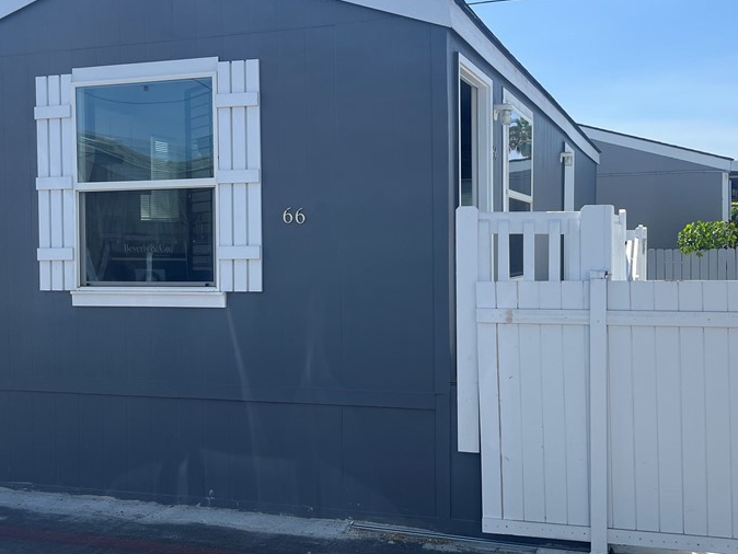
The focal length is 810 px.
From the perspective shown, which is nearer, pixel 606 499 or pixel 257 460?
pixel 606 499

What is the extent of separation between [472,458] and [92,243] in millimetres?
3129

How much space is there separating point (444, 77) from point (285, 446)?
8.49 ft

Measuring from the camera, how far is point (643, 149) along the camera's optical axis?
1472 centimetres

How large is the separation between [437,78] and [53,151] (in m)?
2.89

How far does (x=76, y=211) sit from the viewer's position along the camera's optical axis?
19.5ft

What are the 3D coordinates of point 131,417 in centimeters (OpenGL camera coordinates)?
(-165, -98, -582)

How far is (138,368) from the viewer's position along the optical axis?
5777 millimetres

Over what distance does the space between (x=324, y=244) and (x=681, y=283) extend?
2.22m

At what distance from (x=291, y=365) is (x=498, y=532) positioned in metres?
1.69

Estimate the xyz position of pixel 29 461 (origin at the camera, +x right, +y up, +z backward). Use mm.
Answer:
(-2487, -1353, -6171)

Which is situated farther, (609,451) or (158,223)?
(158,223)

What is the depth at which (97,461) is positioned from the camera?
234 inches

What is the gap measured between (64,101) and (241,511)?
10.3ft

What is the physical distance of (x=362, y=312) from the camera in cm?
518

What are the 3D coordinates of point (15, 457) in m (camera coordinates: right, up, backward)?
(-2.60, -1.33, -6.22)

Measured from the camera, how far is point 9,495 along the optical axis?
6096 millimetres

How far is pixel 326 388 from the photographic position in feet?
17.3

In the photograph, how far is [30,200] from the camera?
6096 mm

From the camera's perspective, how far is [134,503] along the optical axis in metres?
5.80
